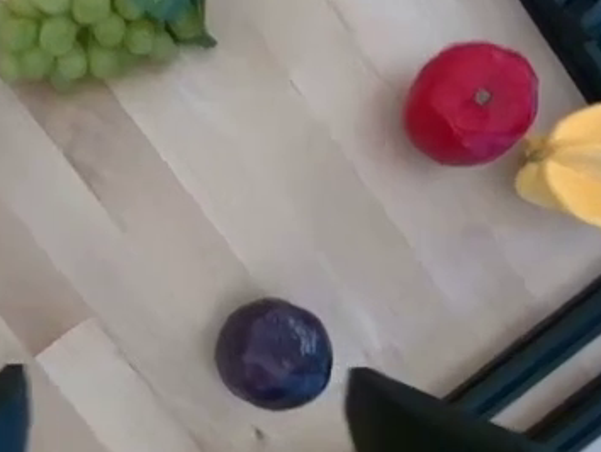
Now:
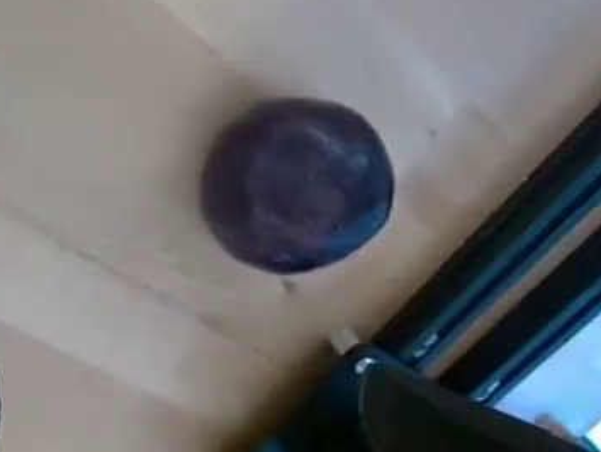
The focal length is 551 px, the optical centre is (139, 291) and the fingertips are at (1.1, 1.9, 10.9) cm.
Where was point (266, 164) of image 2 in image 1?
[259, 327]
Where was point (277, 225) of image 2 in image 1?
[259, 363]
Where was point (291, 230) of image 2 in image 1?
[267, 366]
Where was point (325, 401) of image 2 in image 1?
out of view
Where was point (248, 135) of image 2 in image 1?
[253, 310]
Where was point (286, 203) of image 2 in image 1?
[267, 351]
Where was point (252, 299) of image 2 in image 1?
[231, 435]
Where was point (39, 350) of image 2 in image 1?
[77, 423]
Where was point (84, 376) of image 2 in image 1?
out of view
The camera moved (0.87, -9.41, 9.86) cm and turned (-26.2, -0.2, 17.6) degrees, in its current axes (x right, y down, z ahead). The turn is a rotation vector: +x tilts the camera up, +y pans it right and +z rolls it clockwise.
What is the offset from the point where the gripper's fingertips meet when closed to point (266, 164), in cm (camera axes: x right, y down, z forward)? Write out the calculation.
Match in image 1: (259, 327)
Lens distortion: small
With the camera's turn undone = (259, 327) rotated by (26.2, 0.2, -17.6) degrees = (237, 23)
Parallax in y = 23 - 164 = -141 px
Pixels from centre = 23 - 291 = -268 px
Depth = (focal length · move down - pixels from centre · move ahead) / parallax = (551 · (-9.41) - (-268) · 9.86) / (-141) = (-5184.91 - (-2642.48)) / (-141) = -2542.43 / (-141) = 18.0 cm
Right of the camera = (x - centre x) · depth / focal length = (266 - 139) · 18.0 / 551 = 4.1 cm
Down from the camera = (y - centre y) · depth / focal length = (164 - 291) · 18.0 / 551 = -4.1 cm
Offset = (right, down, depth) - fingertips = (4.1, -4.1, 18.0) - (1.1, 1.9, 10.9) = (3.0, -6.0, 7.1) cm
Would the fingertips close on that exact spot? no
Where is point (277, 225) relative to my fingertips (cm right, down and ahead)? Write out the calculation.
Match in image 1: (259, 363)
Lens distortion: small
With the camera's turn undone = (259, 363) rotated by (26.2, 0.2, -17.6) degrees = (245, 64)
Parallax in y = 64 - 225 = -161 px
Pixels from centre = 64 - 291 = -227 px
Depth = (focal length · move down - pixels from centre · move ahead) / parallax = (551 · (-9.41) - (-227) · 9.86) / (-161) = (-5184.91 - (-2238.22)) / (-161) = -2946.69 / (-161) = 18.3 cm
Right of the camera = (x - centre x) · depth / focal length = (277 - 139) · 18.3 / 551 = 4.6 cm
Down from the camera = (y - centre y) · depth / focal length = (225 - 291) · 18.3 / 551 = -2.2 cm
Offset = (right, down, depth) - fingertips = (4.6, -2.2, 18.3) - (1.1, 1.9, 10.9) = (3.5, -4.1, 7.4) cm
Would the fingertips close on that exact spot? no
